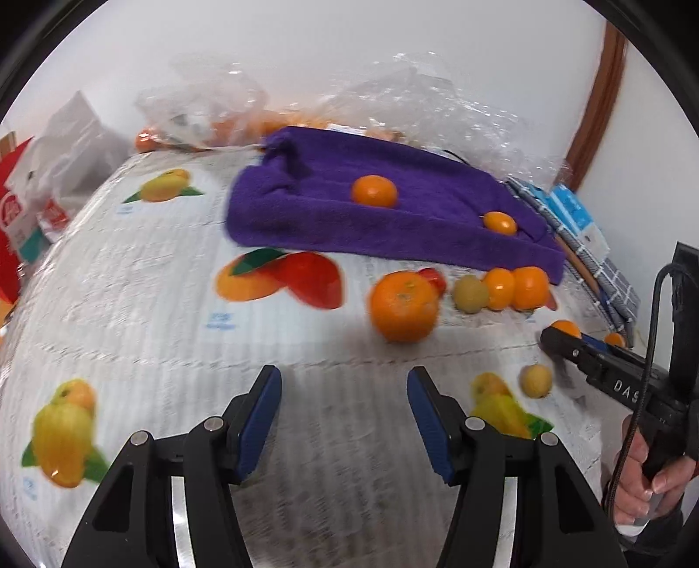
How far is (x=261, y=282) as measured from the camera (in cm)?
16.1

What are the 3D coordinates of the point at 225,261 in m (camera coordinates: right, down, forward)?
(-0.080, -0.028, 0.166)

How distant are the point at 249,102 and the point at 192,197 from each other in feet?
0.587

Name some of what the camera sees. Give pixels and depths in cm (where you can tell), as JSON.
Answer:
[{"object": "red bag", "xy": [13, 210]}, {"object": "pale round fruit", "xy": [536, 381], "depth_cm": 13.8}, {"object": "orange", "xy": [404, 306], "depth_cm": 13.4}]

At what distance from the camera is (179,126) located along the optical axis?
0.740 ft

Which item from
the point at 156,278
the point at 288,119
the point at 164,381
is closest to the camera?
the point at 164,381

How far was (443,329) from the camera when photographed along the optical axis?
0.169m

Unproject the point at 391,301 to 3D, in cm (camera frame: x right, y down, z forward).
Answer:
(2.3, -0.1, 13.4)

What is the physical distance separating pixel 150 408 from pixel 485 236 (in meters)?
0.260

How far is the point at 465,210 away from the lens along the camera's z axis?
30.0 cm

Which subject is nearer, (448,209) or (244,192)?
(244,192)

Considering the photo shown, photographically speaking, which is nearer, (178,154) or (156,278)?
(156,278)

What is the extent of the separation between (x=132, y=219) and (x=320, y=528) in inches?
10.28

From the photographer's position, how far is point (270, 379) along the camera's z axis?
0.334 ft

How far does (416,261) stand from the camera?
0.683 ft

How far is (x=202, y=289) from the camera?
0.148 m

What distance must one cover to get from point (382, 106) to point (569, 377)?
1.536ft

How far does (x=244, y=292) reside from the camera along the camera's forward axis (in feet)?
0.503
